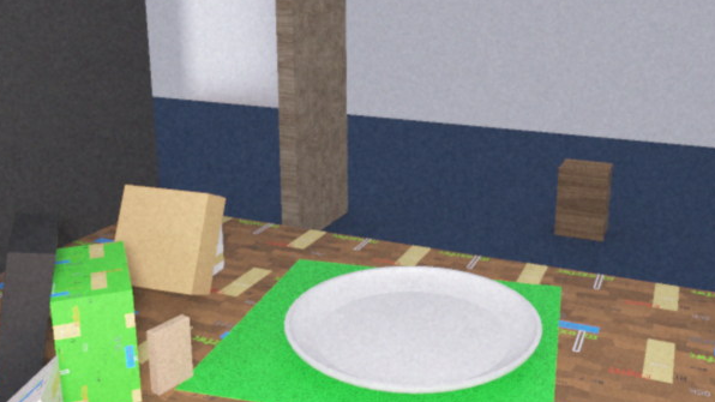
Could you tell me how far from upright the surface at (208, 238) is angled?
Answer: 0°
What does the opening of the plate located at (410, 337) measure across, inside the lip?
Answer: 26.0 centimetres
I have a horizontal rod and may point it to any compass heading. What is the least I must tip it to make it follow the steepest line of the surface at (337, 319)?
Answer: 0°
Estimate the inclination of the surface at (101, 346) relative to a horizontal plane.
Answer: 90°
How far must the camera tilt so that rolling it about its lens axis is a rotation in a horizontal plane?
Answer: 72°
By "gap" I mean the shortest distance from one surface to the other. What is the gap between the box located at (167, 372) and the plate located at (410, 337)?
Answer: 9.2 centimetres
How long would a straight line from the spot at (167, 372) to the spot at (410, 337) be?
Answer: 24.5 centimetres
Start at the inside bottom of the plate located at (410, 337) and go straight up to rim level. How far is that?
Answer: 1.9 centimetres
